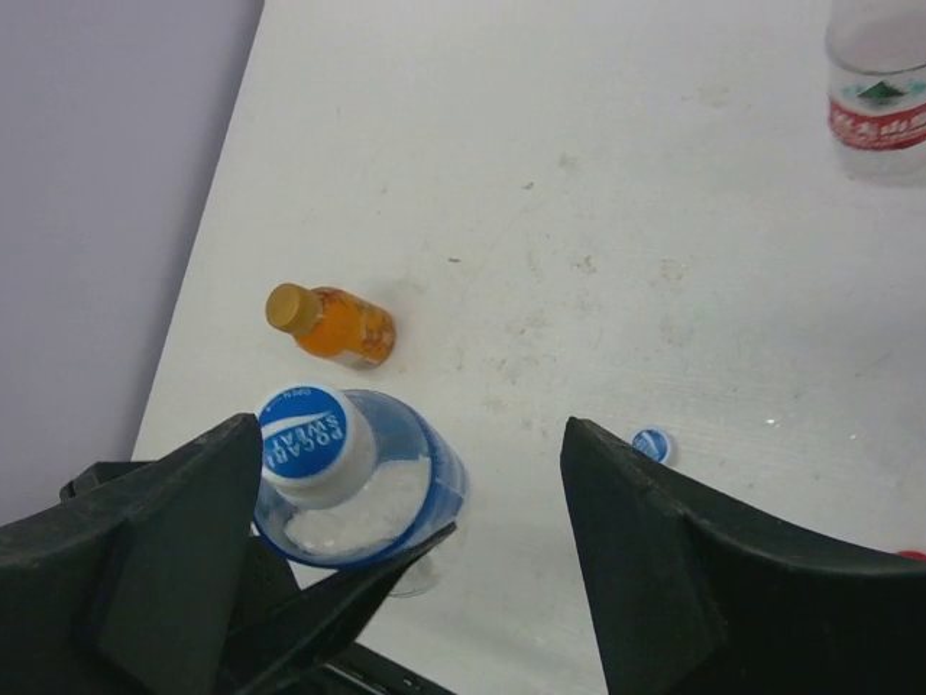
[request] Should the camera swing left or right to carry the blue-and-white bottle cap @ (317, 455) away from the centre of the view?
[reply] right
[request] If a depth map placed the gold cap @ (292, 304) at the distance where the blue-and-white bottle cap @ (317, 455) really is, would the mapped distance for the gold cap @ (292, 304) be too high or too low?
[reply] too low
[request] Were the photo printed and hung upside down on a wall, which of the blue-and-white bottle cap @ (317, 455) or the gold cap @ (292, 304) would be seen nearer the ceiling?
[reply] the blue-and-white bottle cap
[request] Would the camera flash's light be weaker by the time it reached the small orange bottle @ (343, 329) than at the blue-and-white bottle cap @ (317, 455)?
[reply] yes
